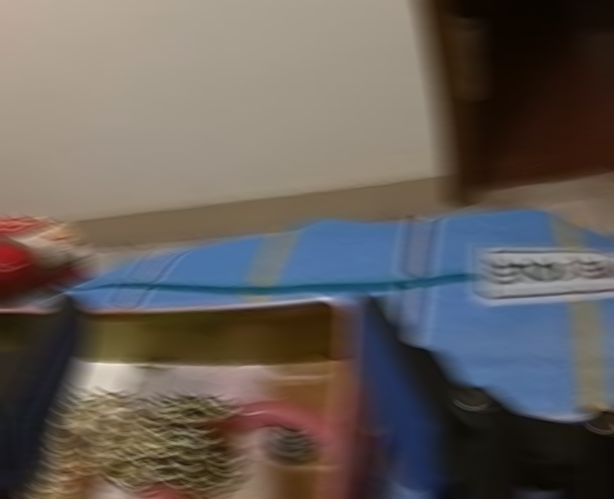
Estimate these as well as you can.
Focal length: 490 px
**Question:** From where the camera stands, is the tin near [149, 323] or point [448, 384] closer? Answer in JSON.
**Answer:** {"answer": "point [448, 384]"}

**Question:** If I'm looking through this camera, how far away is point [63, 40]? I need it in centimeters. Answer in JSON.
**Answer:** {"answer_cm": 109.2}

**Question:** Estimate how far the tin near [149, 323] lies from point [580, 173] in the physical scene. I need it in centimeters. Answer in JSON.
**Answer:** {"answer_cm": 139.8}

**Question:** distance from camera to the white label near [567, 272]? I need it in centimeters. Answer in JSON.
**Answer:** {"answer_cm": 19.7}

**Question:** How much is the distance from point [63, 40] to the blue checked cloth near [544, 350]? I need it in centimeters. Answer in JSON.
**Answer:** {"answer_cm": 132.3}

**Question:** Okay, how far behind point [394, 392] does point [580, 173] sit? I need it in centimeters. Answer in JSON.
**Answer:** {"answer_cm": 115.8}

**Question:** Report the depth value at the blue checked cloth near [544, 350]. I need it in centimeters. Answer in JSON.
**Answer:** {"answer_cm": 17.2}

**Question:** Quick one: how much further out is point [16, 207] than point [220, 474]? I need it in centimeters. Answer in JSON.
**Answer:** {"answer_cm": 133.1}

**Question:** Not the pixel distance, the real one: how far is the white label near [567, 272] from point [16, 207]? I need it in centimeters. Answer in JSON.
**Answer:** {"answer_cm": 174.2}

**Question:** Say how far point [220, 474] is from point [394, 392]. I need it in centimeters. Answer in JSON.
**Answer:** {"answer_cm": 10.2}

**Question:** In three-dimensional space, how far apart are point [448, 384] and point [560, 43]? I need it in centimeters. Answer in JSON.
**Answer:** {"answer_cm": 263.9}

